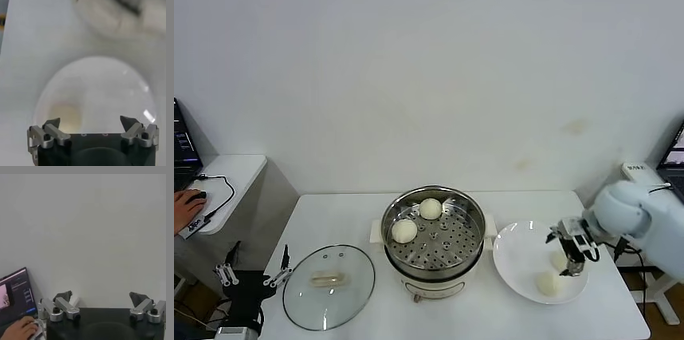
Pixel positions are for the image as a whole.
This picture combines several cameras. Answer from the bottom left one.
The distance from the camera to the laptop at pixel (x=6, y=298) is 32.1 inches.
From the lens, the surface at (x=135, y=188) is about 23.5 inches away.
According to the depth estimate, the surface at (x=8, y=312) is 31.5 inches from the camera.
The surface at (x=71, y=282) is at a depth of 29.4 inches.
